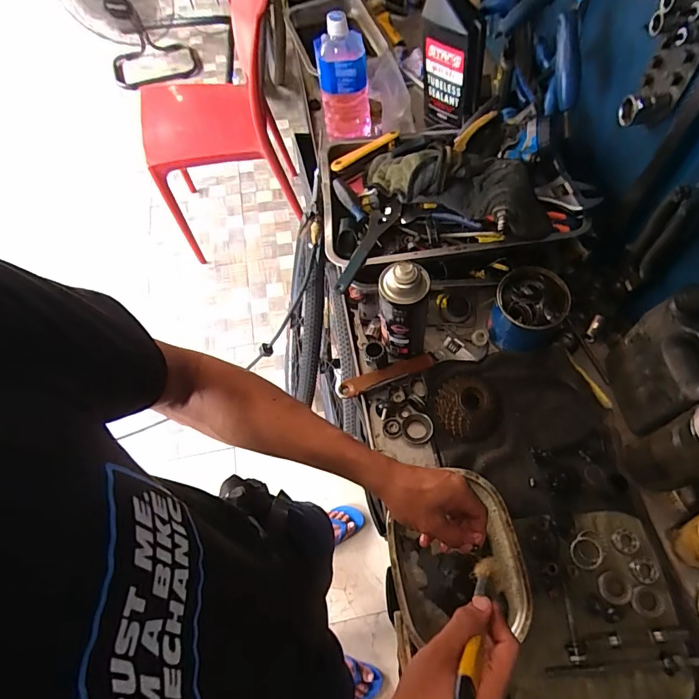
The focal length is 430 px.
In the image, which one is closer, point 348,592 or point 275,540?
point 275,540

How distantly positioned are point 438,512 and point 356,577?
0.982 m

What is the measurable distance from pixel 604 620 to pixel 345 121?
0.875 metres

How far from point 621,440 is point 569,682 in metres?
0.313

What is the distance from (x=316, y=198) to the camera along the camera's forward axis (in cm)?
84.9

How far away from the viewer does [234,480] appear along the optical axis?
21.67 inches

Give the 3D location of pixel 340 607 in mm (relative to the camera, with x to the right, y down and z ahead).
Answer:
(-24, 768, 1213)

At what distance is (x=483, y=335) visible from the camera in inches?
25.36

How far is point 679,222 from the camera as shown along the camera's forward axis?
477 millimetres

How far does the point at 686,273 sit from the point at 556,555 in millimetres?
386

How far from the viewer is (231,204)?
2.025 metres

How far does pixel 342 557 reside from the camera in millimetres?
1289

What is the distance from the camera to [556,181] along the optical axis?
2.076 feet

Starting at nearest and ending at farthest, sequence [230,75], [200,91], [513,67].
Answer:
[513,67] < [200,91] < [230,75]

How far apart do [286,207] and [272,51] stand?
0.976 m

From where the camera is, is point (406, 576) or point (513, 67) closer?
point (406, 576)

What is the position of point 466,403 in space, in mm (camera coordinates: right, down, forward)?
(167, 77, 577)

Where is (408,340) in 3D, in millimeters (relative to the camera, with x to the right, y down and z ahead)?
(86, -11, 595)

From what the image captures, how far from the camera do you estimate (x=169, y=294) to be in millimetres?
1900

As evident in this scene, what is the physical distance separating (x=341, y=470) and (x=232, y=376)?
147 millimetres

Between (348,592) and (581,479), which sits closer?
(581,479)

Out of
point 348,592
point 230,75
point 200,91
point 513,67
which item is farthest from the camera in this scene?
point 230,75

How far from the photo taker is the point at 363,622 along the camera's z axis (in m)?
1.193
